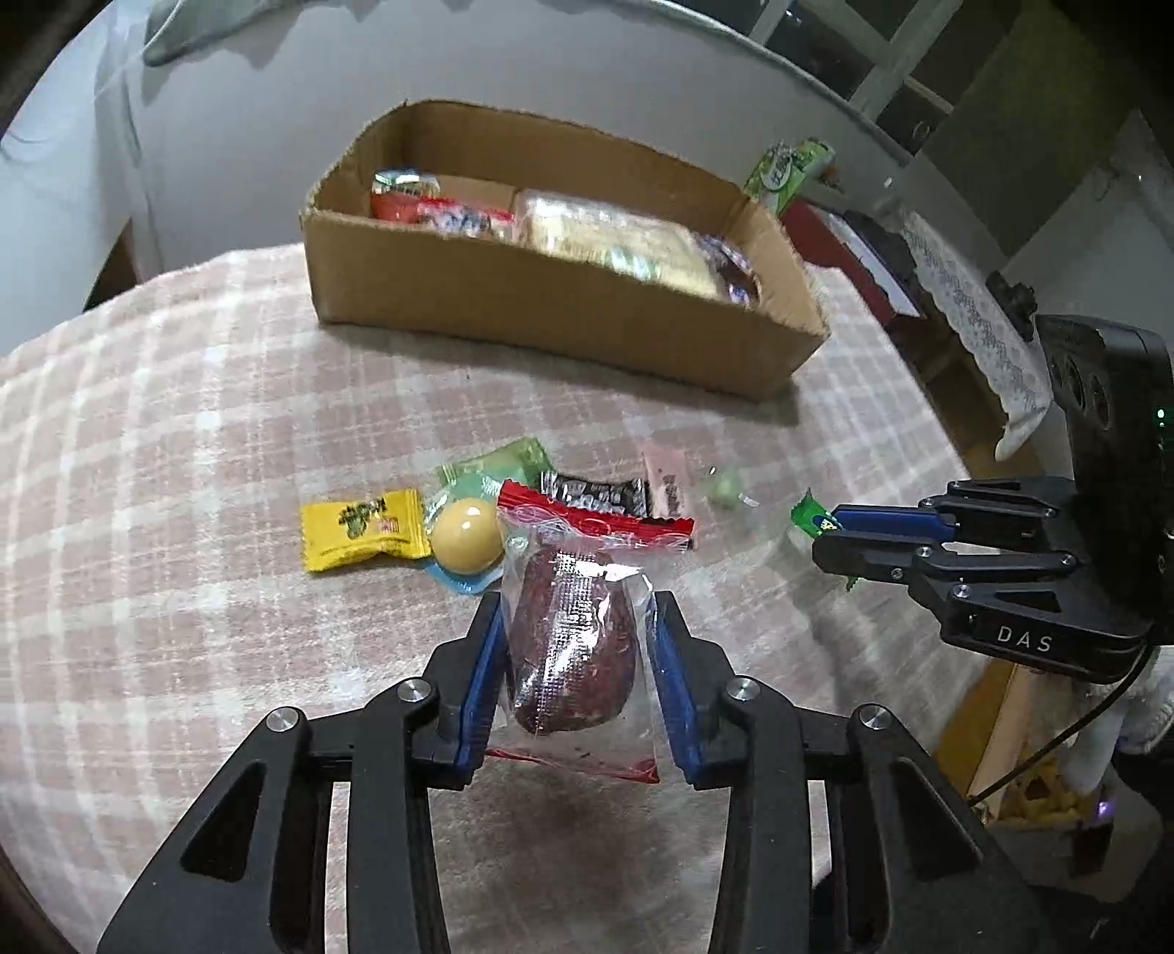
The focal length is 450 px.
To put the dark red snack on the opposite side of the yellow packet located at (340, 534) in the camera's view, should it be moved right or left?
Answer: Left.
Should the photographer's focus distance for the dark red snack be set nearer or farther compared with that for the yellow ball sweet?
Answer: Nearer.
If the picture were rotated 90 degrees to the left, would the dark red snack sit below or above the yellow packet located at (340, 534)?
Answer: Above.
Leaving out the nearer of the dark red snack and the yellow ball sweet to the camera, is the dark red snack the one left?
Answer: No.
